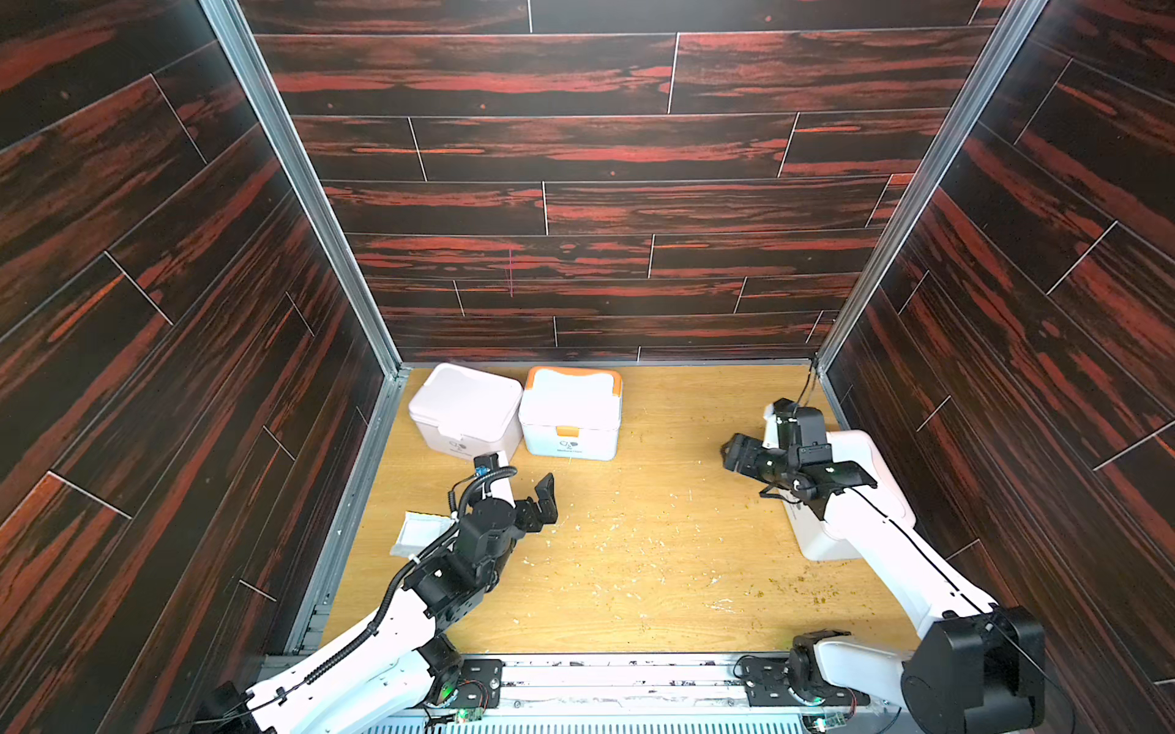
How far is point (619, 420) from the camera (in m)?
0.933
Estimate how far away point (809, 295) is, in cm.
108.5
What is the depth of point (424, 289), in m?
1.061
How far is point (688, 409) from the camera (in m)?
1.131
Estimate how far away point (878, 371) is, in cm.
102.3
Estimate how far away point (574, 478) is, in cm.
101.7
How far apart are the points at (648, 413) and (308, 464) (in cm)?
75.2
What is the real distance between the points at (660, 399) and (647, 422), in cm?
7.6
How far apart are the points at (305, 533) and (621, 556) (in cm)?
63.2
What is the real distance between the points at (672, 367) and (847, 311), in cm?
44.1
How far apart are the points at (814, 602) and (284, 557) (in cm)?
98.5
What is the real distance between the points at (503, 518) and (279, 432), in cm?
51.6
